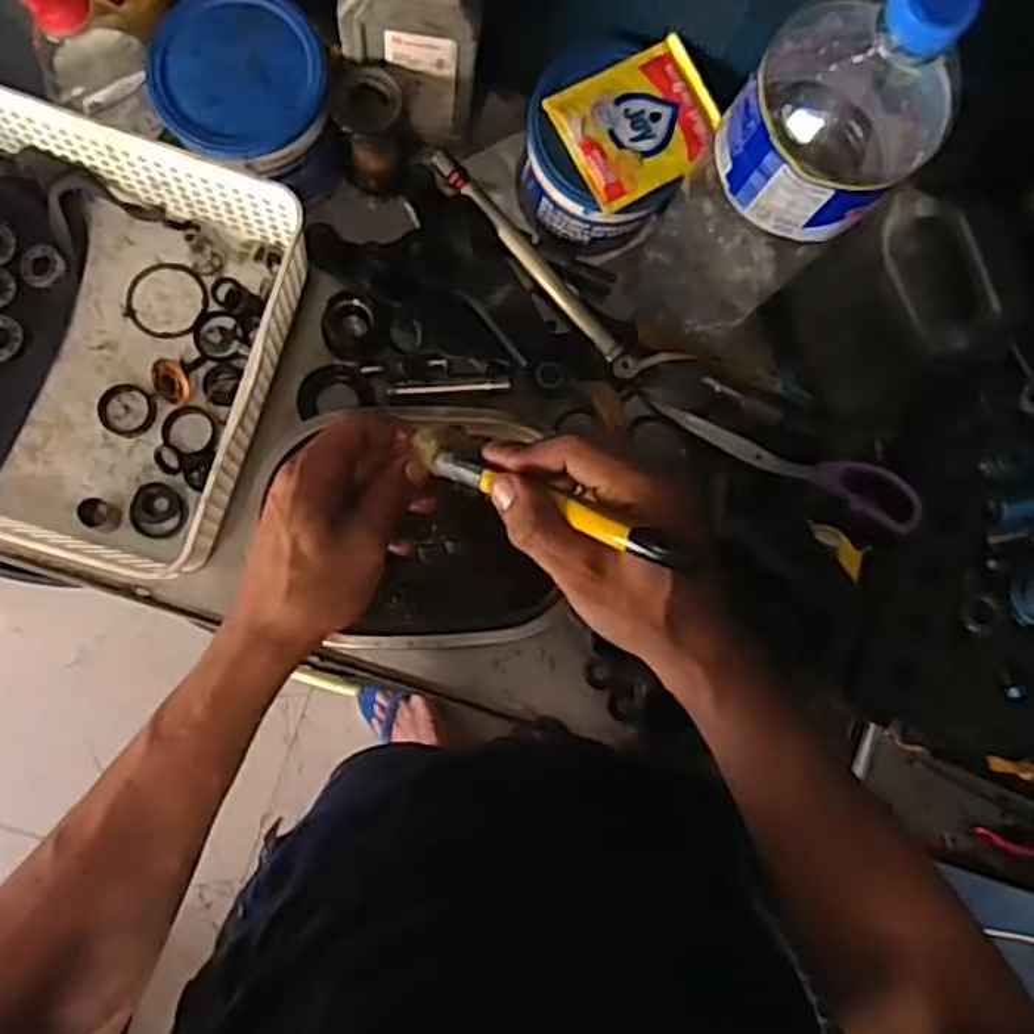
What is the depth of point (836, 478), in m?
0.574
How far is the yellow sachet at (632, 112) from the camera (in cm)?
52.5
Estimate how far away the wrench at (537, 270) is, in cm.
58.3
